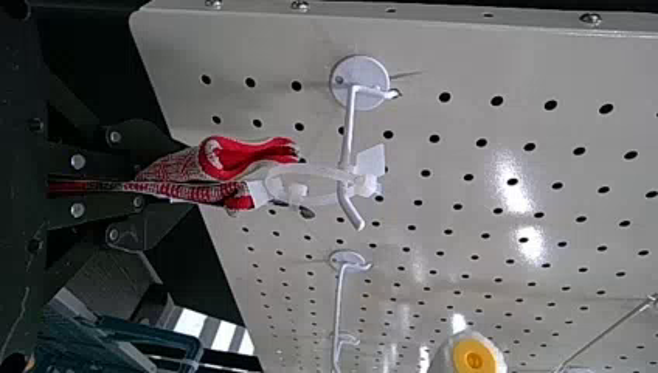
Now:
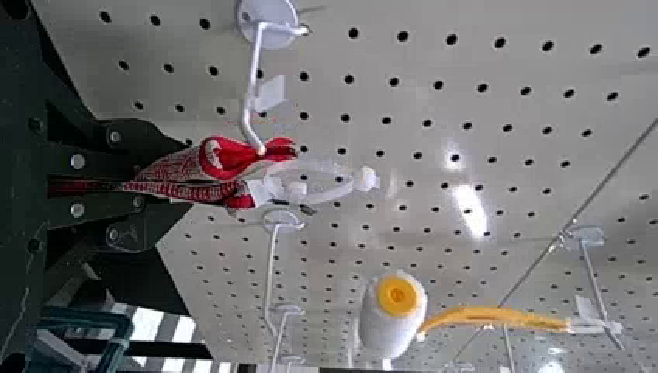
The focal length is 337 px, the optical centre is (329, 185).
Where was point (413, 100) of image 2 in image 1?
[500, 160]
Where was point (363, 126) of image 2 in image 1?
[444, 182]
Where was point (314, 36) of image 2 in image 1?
[402, 98]
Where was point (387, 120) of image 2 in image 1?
[469, 177]
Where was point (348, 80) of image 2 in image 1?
[433, 139]
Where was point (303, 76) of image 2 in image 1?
[387, 135]
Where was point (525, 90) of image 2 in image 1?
[629, 155]
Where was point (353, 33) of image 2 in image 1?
[444, 97]
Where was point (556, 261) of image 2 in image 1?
[644, 323]
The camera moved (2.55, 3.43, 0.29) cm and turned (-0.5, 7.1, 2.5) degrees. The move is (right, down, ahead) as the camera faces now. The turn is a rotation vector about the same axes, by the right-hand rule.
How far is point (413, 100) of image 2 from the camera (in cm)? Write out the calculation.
Match in image 1: (500, 160)
Lens distortion: small
Corrected for the turn = (500, 160) rotated by (0.5, -7.1, -2.5) degrees = (449, 152)
Disparity in y = 152 − 100 = 52 px
Pixels from centre = 152 − 185 = -33 px
Depth = (focal length × move down − pixels from centre × move ahead) ÷ disparity = (337 × 3.43 − (-33) × 0.29) ÷ 52 = (1155.91 − (-9.57)) ÷ 52 = 1165.48 ÷ 52 = 22.4 cm
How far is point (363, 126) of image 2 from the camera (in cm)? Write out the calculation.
Match in image 1: (444, 182)
Lens distortion: small
Corrected for the turn = (444, 182) rotated by (0.5, -7.1, -2.5) degrees = (399, 175)
Disparity in y = 175 − 126 = 49 px
Pixels from centre = 175 − 185 = -10 px
Depth = (focal length × move down − pixels from centre × move ahead) ÷ disparity = (337 × 3.43 − (-10) × 0.29) ÷ 49 = (1155.91 − (-2.9)) ÷ 49 = 1158.81 ÷ 49 = 23.6 cm
